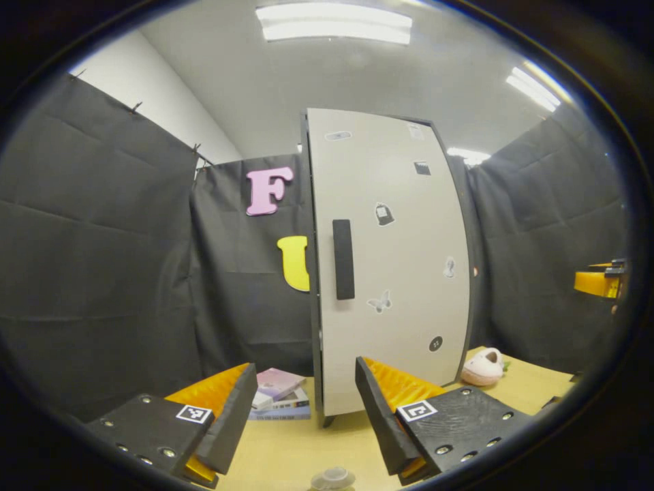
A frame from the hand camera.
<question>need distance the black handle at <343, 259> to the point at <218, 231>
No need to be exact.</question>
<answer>919 millimetres</answer>
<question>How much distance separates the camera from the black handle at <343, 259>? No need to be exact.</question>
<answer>427 millimetres</answer>
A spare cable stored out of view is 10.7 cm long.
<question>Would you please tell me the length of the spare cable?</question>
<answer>The spare cable is 10.7 cm long.</answer>
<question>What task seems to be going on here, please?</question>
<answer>Possibly opening or closing a cabinet door.</answer>
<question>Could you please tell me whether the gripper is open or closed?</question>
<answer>The gripper is open.</answer>
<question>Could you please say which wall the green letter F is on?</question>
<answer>The F is actually pink or purple, on the dark curtain at the back.</answer>
